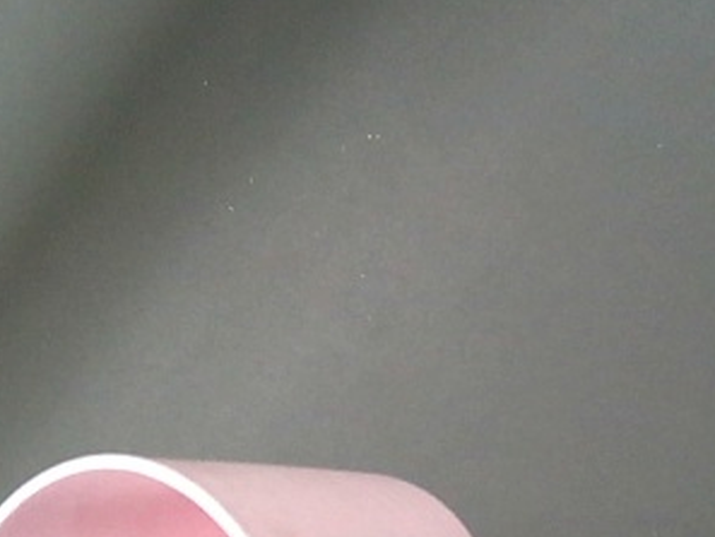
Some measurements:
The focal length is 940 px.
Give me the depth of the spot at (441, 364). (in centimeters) 54.7
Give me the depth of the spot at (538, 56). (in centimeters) 50.2
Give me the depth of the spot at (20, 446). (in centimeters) 66.7
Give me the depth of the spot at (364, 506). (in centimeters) 15.8
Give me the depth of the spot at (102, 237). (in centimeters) 61.4
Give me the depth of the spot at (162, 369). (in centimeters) 61.5
